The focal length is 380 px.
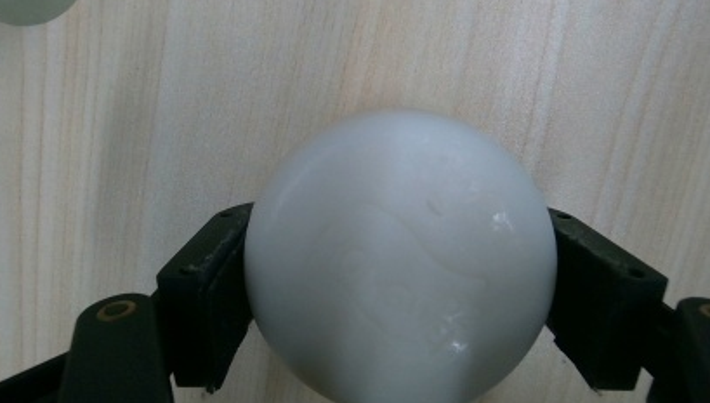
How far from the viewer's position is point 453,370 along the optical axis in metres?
0.068

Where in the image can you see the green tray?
(28, 4)

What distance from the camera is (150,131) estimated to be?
0.349 feet

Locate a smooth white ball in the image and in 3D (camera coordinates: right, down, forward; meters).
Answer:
(401, 259), at (0.008, 0.010, 0.066)

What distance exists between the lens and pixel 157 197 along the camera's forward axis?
10.9 cm

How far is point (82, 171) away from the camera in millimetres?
108

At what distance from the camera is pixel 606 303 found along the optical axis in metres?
0.067

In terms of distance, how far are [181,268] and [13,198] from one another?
0.083m

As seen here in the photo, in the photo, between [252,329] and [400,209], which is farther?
[252,329]

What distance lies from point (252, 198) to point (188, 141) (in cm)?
2.4

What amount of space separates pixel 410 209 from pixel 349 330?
0.025 m

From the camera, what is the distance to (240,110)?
0.345ft

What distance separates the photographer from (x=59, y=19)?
10.3cm

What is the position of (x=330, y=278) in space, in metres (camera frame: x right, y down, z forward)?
(-0.004, 0.014, 0.068)

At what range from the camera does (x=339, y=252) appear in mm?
67

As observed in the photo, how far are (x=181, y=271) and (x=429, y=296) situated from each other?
0.145ft

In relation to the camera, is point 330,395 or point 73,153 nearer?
point 330,395

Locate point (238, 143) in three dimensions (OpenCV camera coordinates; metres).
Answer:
(-0.033, -0.016, 0.106)
